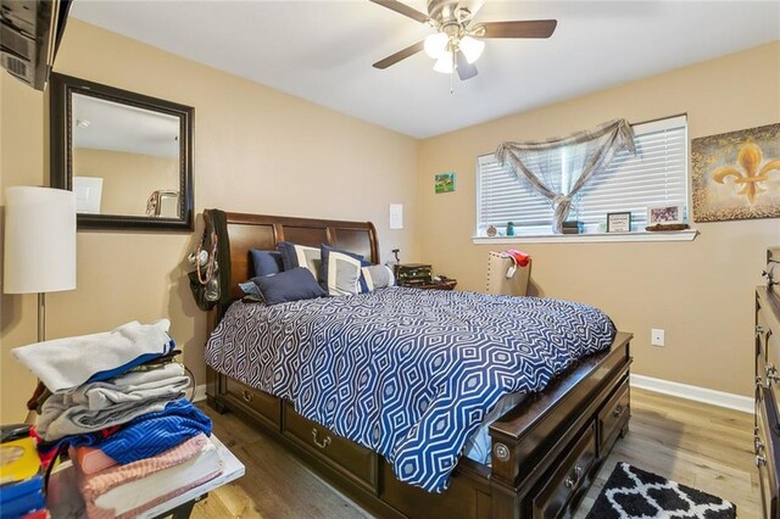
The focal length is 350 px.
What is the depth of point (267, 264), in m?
2.727
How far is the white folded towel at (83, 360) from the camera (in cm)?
80.5
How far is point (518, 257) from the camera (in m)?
3.434
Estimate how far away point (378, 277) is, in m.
3.128
